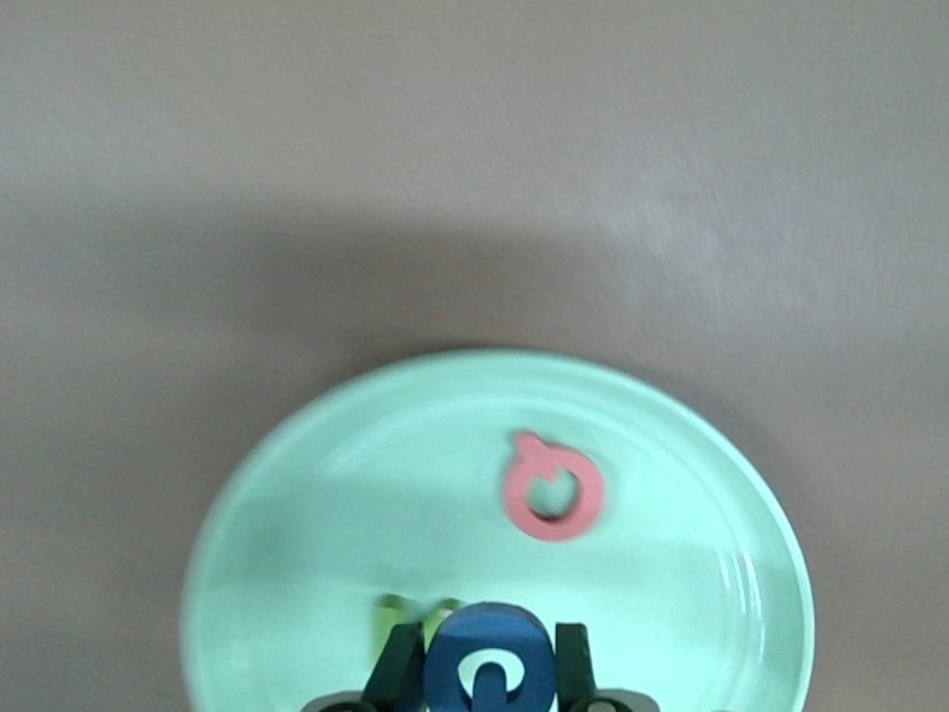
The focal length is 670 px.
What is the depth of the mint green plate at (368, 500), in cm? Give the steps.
True size ≈ 18.1 cm
Edge pixels: (197, 545), (798, 545)
Size in the image = 798 - 197 = 601 px
Depth = focal length * true size / size in the image = 670 * 18.1 / 601 = 20.2 cm
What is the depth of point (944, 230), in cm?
20.5
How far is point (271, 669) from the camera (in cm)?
22.3
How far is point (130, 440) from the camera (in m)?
0.218
